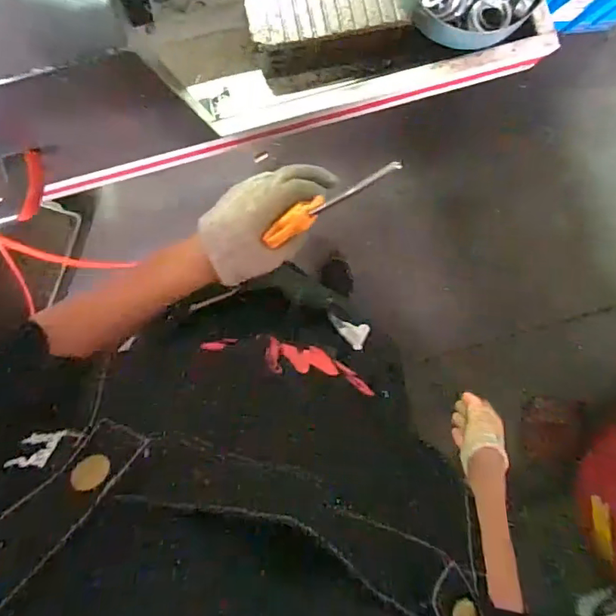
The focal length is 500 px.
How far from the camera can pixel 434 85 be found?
67.4 cm

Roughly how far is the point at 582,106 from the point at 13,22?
158.4 centimetres

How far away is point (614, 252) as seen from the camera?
61.57 inches

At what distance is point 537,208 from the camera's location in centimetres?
165.5

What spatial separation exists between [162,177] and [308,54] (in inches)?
33.67

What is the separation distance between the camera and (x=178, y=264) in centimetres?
47.1

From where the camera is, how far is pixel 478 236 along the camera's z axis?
178.5 cm

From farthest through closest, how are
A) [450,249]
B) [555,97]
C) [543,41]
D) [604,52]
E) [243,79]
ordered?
[450,249]
[555,97]
[604,52]
[243,79]
[543,41]

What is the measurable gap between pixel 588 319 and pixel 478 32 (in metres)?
1.364

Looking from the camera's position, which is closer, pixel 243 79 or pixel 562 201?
pixel 243 79

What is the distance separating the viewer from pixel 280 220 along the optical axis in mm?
433

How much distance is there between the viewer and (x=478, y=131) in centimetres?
162.7

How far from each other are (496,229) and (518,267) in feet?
0.512

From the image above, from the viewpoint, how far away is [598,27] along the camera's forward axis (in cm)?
126.9

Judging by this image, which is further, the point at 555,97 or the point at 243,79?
the point at 555,97

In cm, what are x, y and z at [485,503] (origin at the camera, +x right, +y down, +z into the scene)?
(21.9, 22.6, 66.7)

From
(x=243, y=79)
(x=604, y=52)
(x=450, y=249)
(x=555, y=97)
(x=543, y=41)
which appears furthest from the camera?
(x=450, y=249)

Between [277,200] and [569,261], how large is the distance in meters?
1.539

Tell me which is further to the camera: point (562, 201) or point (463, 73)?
point (562, 201)

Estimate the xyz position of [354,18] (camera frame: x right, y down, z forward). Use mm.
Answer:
(69, -425, 667)

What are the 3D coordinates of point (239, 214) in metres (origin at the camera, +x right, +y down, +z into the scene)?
(-0.059, -0.085, 0.435)

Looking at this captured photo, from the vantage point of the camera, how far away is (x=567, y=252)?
1660 millimetres

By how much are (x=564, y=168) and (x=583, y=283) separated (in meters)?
0.397
